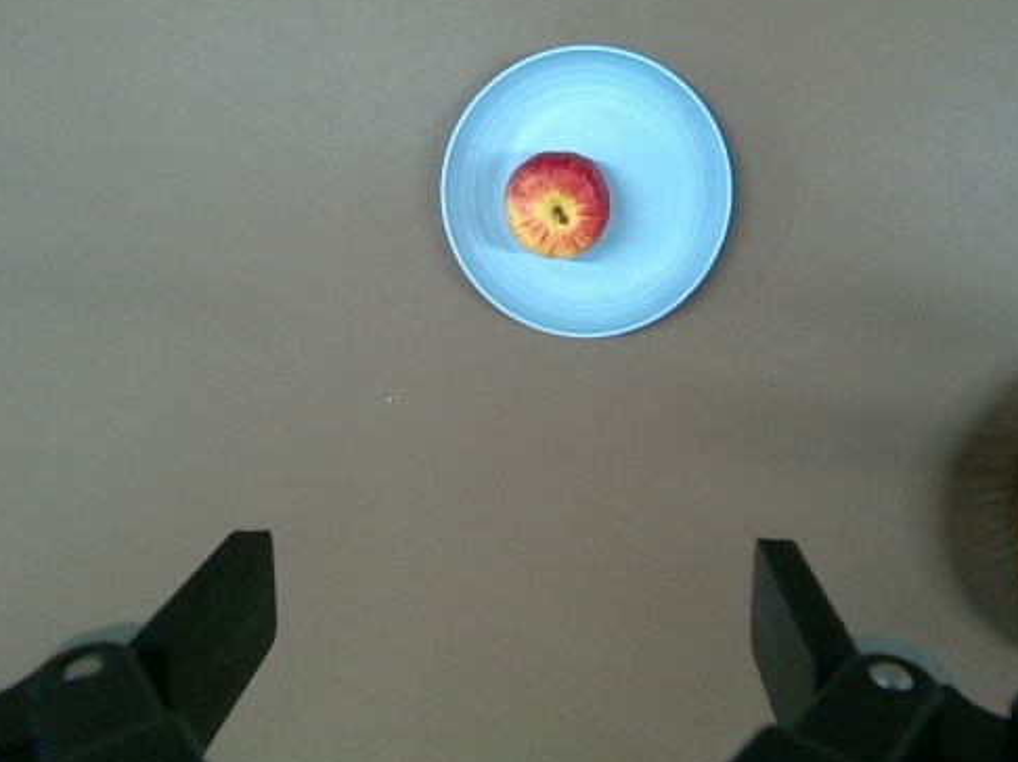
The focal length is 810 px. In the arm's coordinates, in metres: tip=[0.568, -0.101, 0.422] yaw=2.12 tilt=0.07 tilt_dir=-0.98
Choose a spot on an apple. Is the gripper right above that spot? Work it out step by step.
Apple: pixel (556, 197)
Where the gripper would land: (594, 313)
Error right in the picture ≈ -0.021 m
Error up in the picture ≈ 0.081 m
Picture right, in the arm's axes = (cos(yaw), sin(yaw)) = (cos(2.12), sin(2.12)) = (-0.522, 0.853)
Picture up, in the arm's axes = (-sin(yaw), cos(yaw)) = (-0.853, -0.522)
Move = error right × picture right + error up × picture up = -0.021 × (-0.522, 0.853) + 0.081 × (-0.853, -0.522) = (-0.058, -0.060) m
Target = tip + move = (0.568, -0.101) + (-0.058, -0.060) = (0.510, -0.161) m
Length of the move = √((-0.058)² + (-0.060)²) = 0.083 m
Lined up (within 0.02 m)? 0.083 ≥ 0.02, so no
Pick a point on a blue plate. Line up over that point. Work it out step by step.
Blue plate: pixel (608, 103)
Where the gripper would land: (594, 313)
Error right in the picture ≈ 0.013 m
Error up in the picture ≈ 0.146 m
Picture right, in the arm's axes = (cos(yaw), sin(yaw)) = (cos(2.12), sin(2.12)) = (-0.522, 0.853)
Picture up, in the arm's axes = (-sin(yaw), cos(yaw)) = (-0.853, -0.522)
Move = error right × picture right + error up × picture up = 0.013 × (-0.522, 0.853) + 0.146 × (-0.853, -0.522) = (-0.131, -0.065) m
Target = tip + move = (0.568, -0.101) + (-0.131, -0.065) = (0.437, -0.166) m
Length of the move = √((-0.131)² + (-0.065)²) = 0.146 m
Lined up already (within 0.02 m)? 0.146 ≥ 0.02, so no
